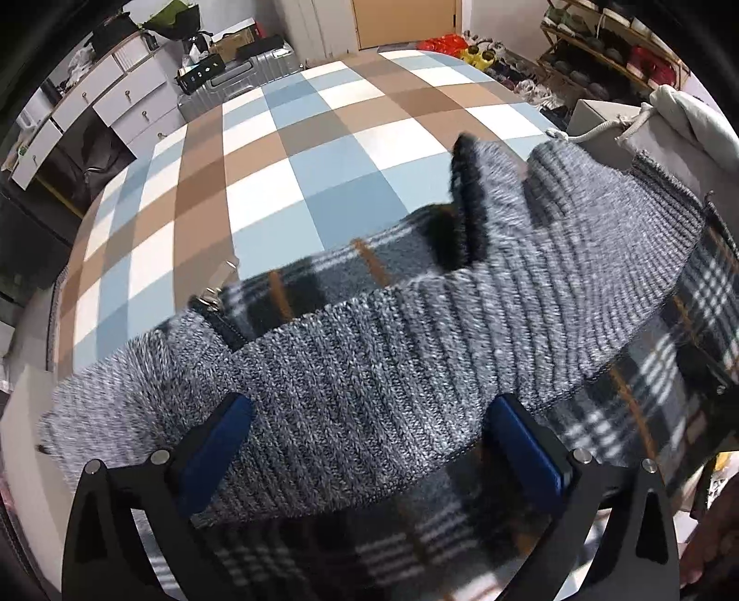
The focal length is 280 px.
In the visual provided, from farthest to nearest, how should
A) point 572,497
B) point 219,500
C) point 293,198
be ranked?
1. point 293,198
2. point 219,500
3. point 572,497

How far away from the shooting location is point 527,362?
9.9 centimetres

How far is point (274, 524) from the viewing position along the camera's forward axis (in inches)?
3.83

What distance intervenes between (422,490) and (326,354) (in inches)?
2.64

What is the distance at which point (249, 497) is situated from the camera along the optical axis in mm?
94

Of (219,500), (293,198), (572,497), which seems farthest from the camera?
(293,198)

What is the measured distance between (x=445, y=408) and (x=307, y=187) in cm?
20.6

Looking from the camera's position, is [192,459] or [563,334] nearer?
[192,459]

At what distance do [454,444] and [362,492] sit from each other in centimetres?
3.9

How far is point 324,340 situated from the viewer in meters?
0.10

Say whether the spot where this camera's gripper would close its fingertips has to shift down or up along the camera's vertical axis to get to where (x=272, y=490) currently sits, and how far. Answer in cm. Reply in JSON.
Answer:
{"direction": "down", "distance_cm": 3.5}

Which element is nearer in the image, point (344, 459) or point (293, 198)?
point (344, 459)

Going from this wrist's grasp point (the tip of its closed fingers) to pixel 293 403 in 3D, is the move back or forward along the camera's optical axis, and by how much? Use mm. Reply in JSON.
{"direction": "back", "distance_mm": 31}

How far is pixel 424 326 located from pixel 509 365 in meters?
0.04

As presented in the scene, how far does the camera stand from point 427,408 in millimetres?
97

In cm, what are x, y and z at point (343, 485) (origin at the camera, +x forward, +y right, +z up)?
(9.5, -0.9, -6.4)

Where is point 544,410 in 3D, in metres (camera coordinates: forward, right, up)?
(0.102, 0.075, -0.041)

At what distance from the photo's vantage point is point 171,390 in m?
0.10

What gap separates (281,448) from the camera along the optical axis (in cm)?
9.8

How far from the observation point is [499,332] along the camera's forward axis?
0.10m

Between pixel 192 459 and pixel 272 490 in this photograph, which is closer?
pixel 192 459

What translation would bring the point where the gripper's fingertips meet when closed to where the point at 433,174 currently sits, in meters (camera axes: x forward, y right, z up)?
(0.087, 0.055, 0.152)

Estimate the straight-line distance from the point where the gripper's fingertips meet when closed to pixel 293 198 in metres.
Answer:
0.17

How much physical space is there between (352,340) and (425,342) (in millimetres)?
25

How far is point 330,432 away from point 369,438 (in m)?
0.01

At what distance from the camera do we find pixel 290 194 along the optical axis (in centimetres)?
22.4

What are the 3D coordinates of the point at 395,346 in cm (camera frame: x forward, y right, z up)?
(9.9, 0.9, -1.1)
